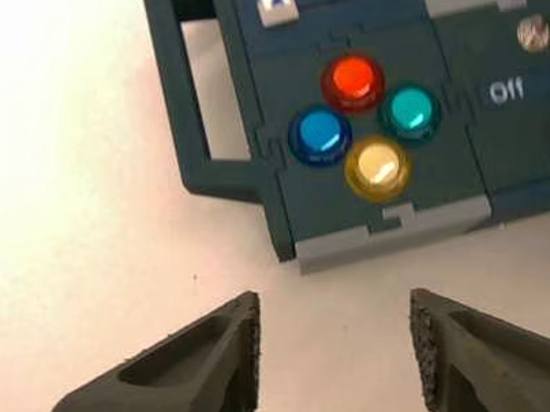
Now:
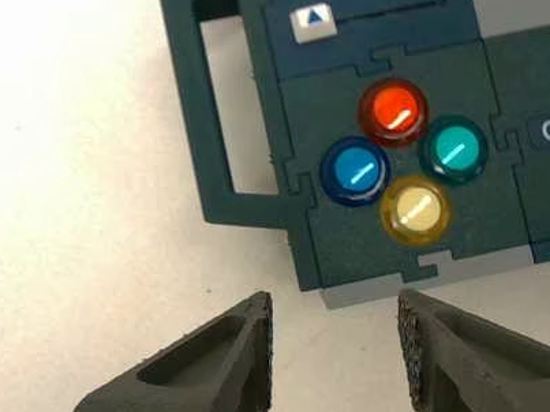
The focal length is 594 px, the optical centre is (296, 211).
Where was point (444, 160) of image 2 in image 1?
[401, 121]
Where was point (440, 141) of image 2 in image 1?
[396, 104]
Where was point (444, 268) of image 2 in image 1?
[407, 219]
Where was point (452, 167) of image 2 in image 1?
[408, 126]
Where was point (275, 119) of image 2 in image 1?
[246, 93]
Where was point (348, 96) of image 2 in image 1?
[312, 70]
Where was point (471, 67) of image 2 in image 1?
[421, 41]
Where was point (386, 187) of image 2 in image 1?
[349, 148]
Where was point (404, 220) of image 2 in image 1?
[367, 177]
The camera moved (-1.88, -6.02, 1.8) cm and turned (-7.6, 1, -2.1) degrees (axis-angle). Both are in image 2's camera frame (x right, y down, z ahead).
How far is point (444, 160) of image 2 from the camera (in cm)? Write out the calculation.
Same point in image 1: (401, 121)
Lens distortion: small
Corrected for the turn = (401, 121) rotated by (7.6, -1, 2.1) degrees = (398, 43)
Parallax in y = 43 - 160 = -117 px
Pixels from centre = 43 - 211 = -168 px
Depth = (focal length * move down - pixels from centre * move ahead) / parallax = (594 * (-6.02) - (-168) * 1.8) / (-117) = (-3575.88 - (-302.4)) / (-117) = -3273.48 / (-117) = 28.0 cm
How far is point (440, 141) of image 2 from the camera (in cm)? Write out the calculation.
Same point in image 1: (396, 104)
Lens distortion: small
Corrected for the turn = (396, 104) rotated by (7.6, -1, 2.1) degrees = (394, 24)
Parallax in y = 24 - 141 = -117 px
Pixels from centre = 24 - 211 = -187 px
Depth = (focal length * move down - pixels from centre * move ahead) / parallax = (594 * (-6.02) - (-187) * 1.8) / (-117) = (-3575.88 - (-336.6)) / (-117) = -3239.28 / (-117) = 27.7 cm
